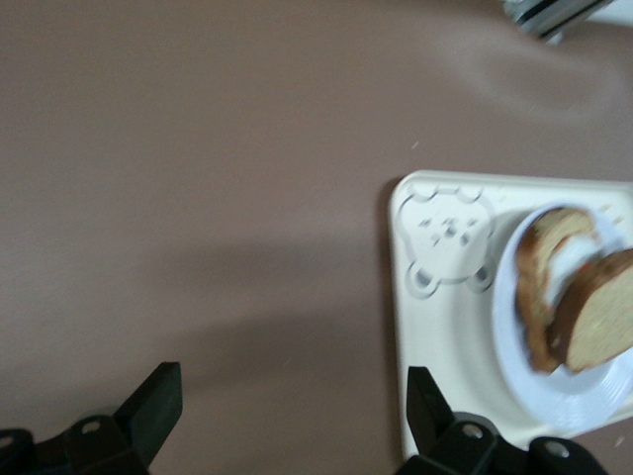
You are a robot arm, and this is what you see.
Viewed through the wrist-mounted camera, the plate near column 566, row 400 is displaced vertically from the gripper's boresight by 0.12 m down.
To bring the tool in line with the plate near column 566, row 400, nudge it right.
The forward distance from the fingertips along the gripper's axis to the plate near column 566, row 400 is 0.22 m.
